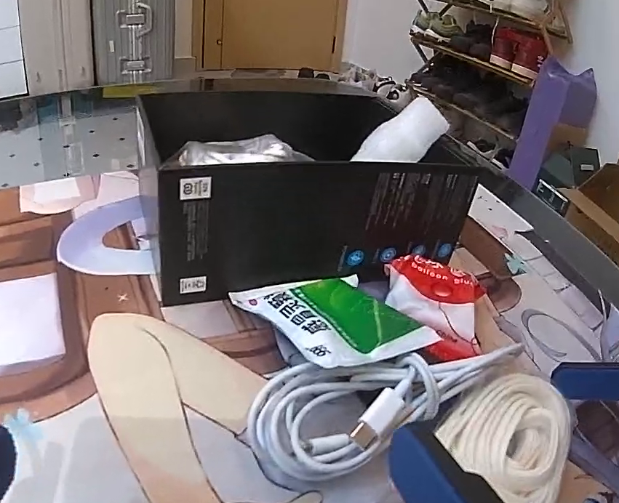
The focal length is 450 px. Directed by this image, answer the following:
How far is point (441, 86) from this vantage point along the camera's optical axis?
174.2 centimetres

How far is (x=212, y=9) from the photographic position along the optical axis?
2147 millimetres

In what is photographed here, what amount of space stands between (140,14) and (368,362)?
1871 mm

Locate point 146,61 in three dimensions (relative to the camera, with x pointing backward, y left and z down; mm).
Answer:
(-1706, 653, -836)

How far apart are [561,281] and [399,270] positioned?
0.164 meters

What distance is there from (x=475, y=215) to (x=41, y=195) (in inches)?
13.50

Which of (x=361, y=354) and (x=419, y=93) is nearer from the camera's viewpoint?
(x=361, y=354)

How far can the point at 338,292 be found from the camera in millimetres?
204

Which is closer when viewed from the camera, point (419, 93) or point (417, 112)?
point (417, 112)

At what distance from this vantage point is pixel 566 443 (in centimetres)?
16.2

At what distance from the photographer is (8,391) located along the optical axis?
0.148m

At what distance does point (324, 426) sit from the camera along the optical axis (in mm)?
170

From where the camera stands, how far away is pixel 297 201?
0.203 m

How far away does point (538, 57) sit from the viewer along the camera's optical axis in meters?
1.310

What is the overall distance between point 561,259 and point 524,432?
0.224 metres

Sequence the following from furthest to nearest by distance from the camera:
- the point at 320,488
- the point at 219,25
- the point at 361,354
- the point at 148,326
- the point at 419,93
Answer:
the point at 219,25, the point at 419,93, the point at 148,326, the point at 361,354, the point at 320,488

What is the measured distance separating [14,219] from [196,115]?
13.9cm

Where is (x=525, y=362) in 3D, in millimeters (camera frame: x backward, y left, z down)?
(-228, -126, 58)

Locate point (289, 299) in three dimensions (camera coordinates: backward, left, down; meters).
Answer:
(-0.201, 0.009, 0.022)

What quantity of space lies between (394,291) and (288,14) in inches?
101.11

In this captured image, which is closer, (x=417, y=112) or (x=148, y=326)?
(x=148, y=326)

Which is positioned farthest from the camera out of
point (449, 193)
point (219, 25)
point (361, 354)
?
point (219, 25)

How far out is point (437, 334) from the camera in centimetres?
18.8
